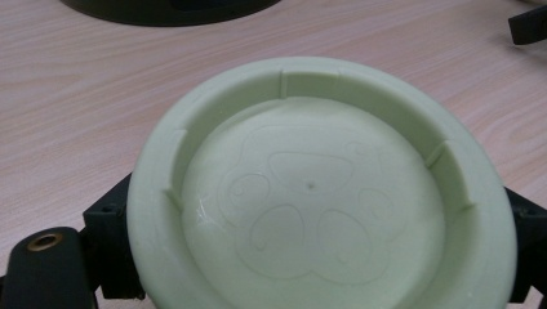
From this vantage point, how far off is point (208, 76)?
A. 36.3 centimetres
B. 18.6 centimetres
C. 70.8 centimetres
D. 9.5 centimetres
B.
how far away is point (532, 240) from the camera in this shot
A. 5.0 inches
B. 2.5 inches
B.
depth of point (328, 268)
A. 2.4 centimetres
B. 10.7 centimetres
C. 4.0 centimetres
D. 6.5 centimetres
D.
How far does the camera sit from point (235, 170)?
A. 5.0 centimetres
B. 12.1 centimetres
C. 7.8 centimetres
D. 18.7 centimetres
C.
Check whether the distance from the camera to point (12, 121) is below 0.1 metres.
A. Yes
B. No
B.
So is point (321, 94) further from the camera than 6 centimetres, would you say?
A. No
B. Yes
B.
